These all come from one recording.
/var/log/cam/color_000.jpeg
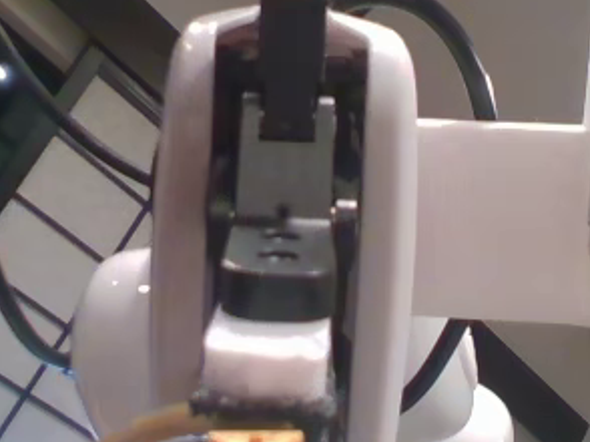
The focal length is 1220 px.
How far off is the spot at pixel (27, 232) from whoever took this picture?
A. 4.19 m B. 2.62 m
B.
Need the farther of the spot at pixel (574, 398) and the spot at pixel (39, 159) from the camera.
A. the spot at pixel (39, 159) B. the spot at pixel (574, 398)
B.
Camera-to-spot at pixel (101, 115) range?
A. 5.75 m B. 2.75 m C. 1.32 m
B.
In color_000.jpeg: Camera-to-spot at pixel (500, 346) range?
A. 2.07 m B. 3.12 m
B.
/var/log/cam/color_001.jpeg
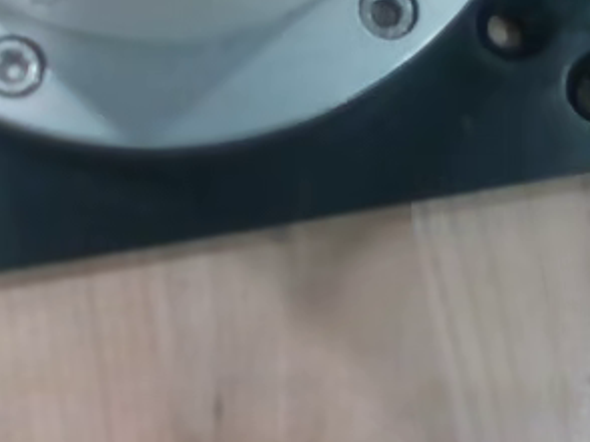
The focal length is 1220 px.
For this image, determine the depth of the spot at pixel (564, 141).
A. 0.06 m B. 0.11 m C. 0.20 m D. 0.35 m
C.
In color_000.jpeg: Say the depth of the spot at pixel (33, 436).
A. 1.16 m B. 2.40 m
B.
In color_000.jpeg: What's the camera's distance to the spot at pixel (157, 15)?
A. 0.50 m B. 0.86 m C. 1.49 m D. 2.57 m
D.
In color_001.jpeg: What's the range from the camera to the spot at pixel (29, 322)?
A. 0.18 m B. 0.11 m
A.
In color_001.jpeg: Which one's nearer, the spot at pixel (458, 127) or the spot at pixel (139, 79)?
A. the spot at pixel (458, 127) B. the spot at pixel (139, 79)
B.
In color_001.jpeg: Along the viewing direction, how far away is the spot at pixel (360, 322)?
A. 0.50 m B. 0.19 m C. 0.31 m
B.
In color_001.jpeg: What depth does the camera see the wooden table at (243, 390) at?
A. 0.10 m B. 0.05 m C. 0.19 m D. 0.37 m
C.
